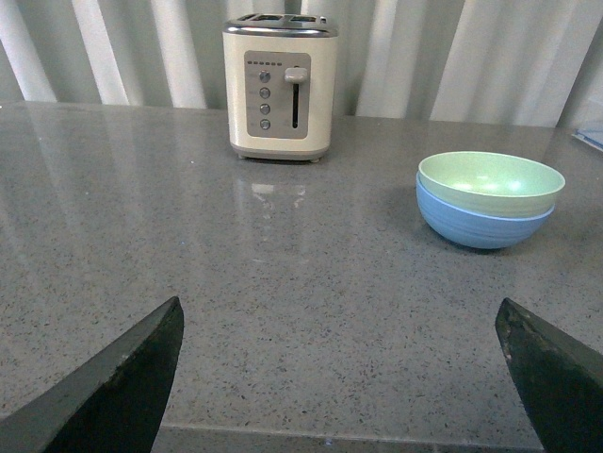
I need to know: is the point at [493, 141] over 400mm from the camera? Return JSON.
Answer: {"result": true}
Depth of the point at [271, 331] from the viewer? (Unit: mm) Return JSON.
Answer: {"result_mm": 281}
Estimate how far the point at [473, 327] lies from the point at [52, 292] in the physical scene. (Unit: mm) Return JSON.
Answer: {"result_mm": 344}
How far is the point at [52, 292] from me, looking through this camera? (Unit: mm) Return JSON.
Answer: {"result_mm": 311}
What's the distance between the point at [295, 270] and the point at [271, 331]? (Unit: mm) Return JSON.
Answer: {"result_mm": 78}
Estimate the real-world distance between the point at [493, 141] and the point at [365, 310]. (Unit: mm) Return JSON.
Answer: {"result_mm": 566}
